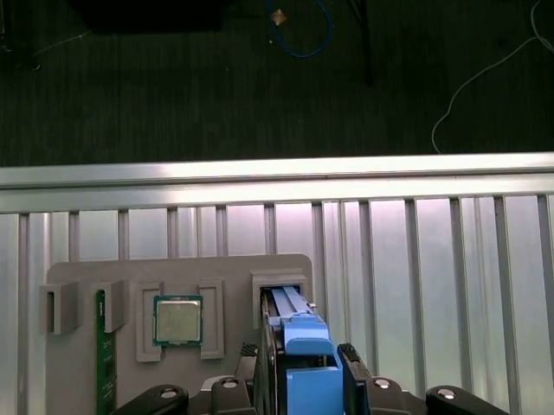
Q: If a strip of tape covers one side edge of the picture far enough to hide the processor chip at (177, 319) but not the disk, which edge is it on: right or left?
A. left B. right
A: A. left
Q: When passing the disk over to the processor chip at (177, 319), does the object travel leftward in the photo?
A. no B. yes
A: B. yes
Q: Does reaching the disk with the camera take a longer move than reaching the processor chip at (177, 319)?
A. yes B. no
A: B. no
